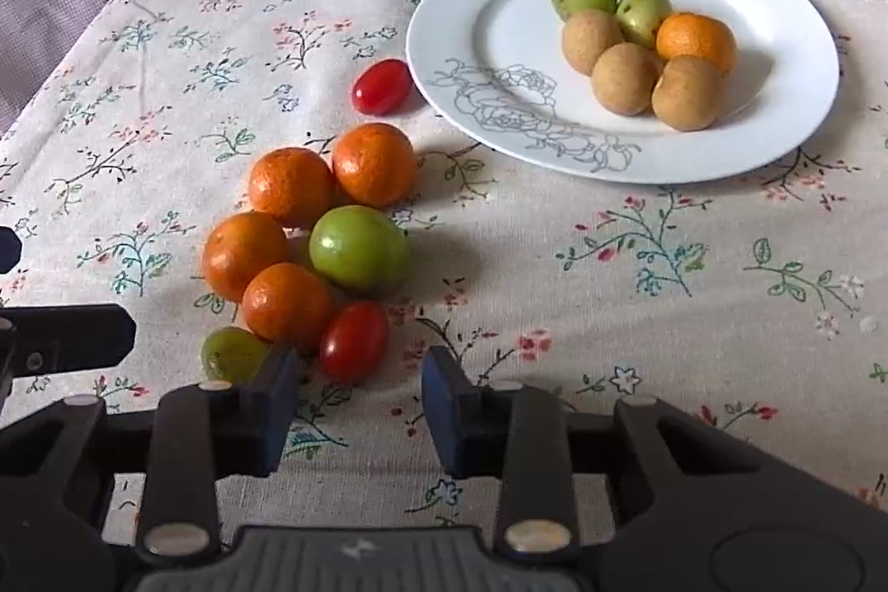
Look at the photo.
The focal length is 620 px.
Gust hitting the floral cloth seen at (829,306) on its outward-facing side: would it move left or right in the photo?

left

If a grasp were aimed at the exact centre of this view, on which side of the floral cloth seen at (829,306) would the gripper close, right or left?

left

